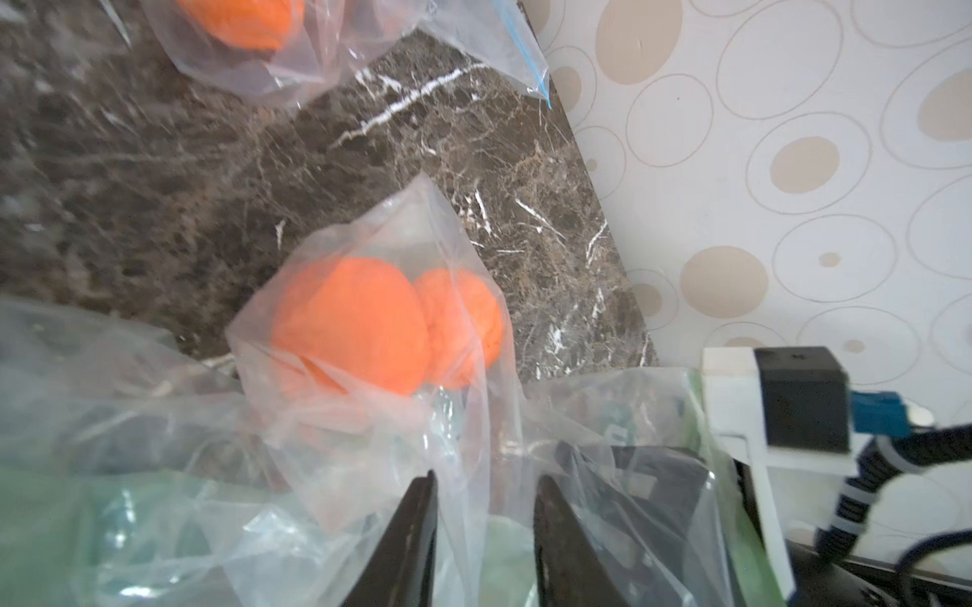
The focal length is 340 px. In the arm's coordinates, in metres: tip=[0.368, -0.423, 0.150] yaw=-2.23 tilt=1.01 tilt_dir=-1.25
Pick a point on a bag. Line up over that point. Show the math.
Bag: at (275, 51)
Spot straight below the gripper: (323, 455)
Offset right in the image ≈ -0.064 m
Offset up in the image ≈ 0.178 m
Image right, in the arm's axes = (cos(yaw), sin(yaw)) = (cos(-2.23), sin(-2.23)) = (-0.612, -0.790)
Image up, in the arm's axes = (-sin(yaw), cos(yaw)) = (0.790, -0.612)
Move = offset right * image right + offset up * image up = -0.064 * (-0.612, -0.790) + 0.178 * (0.790, -0.612) = (0.180, -0.058) m
New position = tip + move = (0.368, -0.423) + (0.180, -0.058) = (0.548, -0.481) m
Distance to move = sqrt(0.180^2 + (-0.058)^2) = 0.189 m
Lined up to begin with (within 0.02 m)? 0.189 >= 0.02, so no
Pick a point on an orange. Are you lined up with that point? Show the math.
Orange: at (251, 24)
Spot straight below the gripper: (323, 455)
Offset right in the image ≈ -0.075 m
Offset up in the image ≈ 0.181 m
Image right, in the arm's axes = (cos(yaw), sin(yaw)) = (cos(-2.23), sin(-2.23)) = (-0.612, -0.790)
Image up, in the arm's axes = (-sin(yaw), cos(yaw)) = (0.790, -0.612)
Move = offset right * image right + offset up * image up = -0.075 * (-0.612, -0.790) + 0.181 * (0.790, -0.612) = (0.189, -0.052) m
New position = tip + move = (0.368, -0.423) + (0.189, -0.052) = (0.557, -0.475) m
Distance to move = sqrt(0.189^2 + (-0.052)^2) = 0.196 m
Lined up (within 0.02 m)? 0.196 >= 0.02, so no
